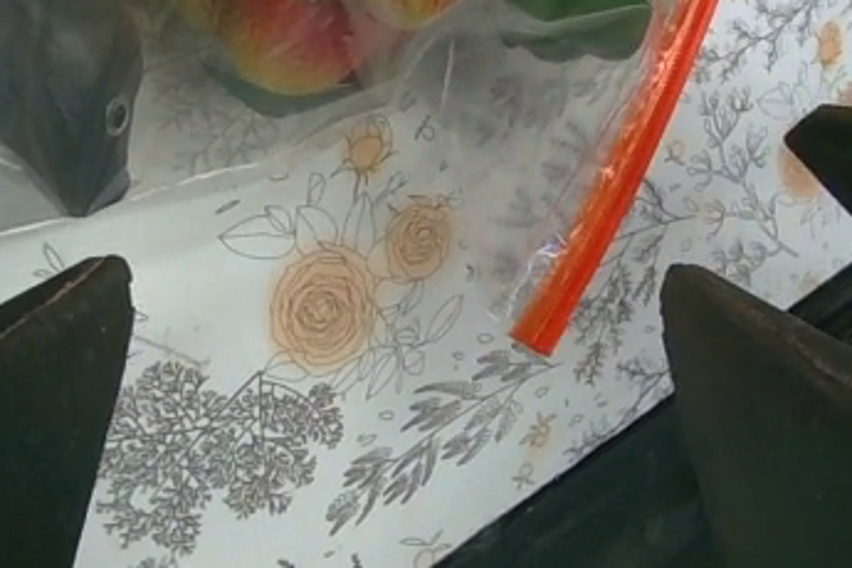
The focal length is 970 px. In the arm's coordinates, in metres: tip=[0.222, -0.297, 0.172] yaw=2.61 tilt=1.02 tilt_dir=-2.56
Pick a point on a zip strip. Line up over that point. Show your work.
Zip strip: pixel (539, 329)
Spot straight below the gripper: (85, 225)
Error right in the picture ~ 0.100 m
Error up in the picture ~ -0.028 m
Picture right, in the arm's axes = (cos(yaw), sin(yaw)) = (cos(2.61), sin(2.61)) = (-0.862, 0.507)
Picture up, in the arm's axes = (-sin(yaw), cos(yaw)) = (-0.507, -0.862)
Move = error right * picture right + error up * picture up = 0.100 * (-0.862, 0.507) + (-0.028) * (-0.507, -0.862) = (-0.072, 0.075) m
Goal = tip + move = (0.222, -0.297) + (-0.072, 0.075) = (0.150, -0.222) m
Length of the move = sqrt((-0.072)**2 + 0.075**2) = 0.104 m
Lined up to begin with (within 0.02 m)? 0.104 >= 0.02, so no
